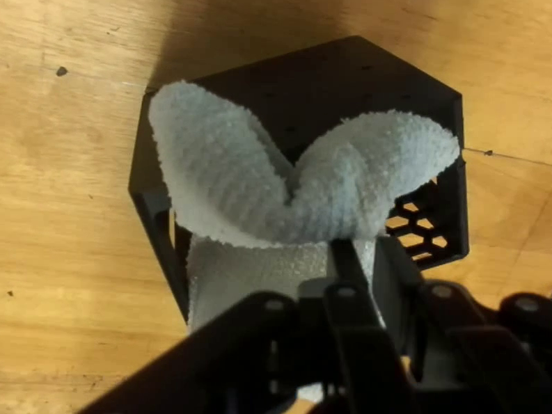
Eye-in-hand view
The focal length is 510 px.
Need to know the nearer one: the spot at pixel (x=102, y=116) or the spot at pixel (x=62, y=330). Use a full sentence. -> In the comparison between the spot at pixel (x=102, y=116) and the spot at pixel (x=62, y=330), the closer to the camera is the spot at pixel (x=102, y=116).
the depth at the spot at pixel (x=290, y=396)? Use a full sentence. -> The distance from the camera to the spot at pixel (x=290, y=396) is 124 mm.
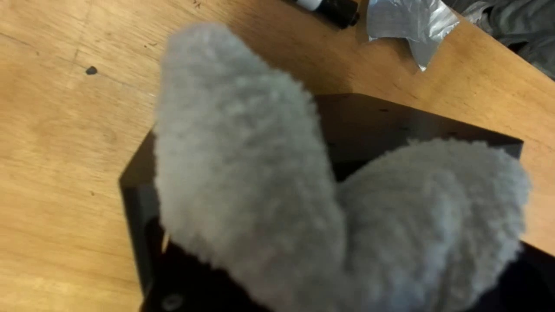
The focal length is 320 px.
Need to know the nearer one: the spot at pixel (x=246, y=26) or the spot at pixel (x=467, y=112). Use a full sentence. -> In the comparison between the spot at pixel (x=246, y=26) and the spot at pixel (x=467, y=112), the closer to the camera is the spot at pixel (x=246, y=26).
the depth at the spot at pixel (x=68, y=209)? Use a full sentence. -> The distance from the camera to the spot at pixel (x=68, y=209) is 216 mm.
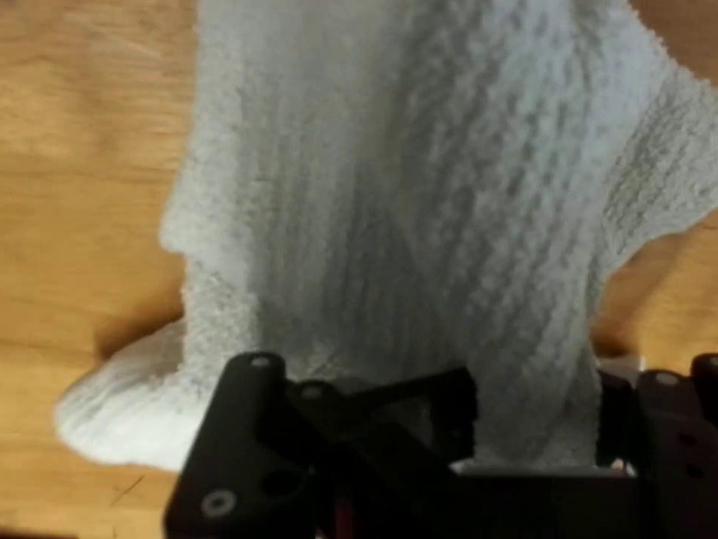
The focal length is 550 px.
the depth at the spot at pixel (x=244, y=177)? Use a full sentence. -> The distance from the camera to the spot at pixel (x=244, y=177) is 148 mm.
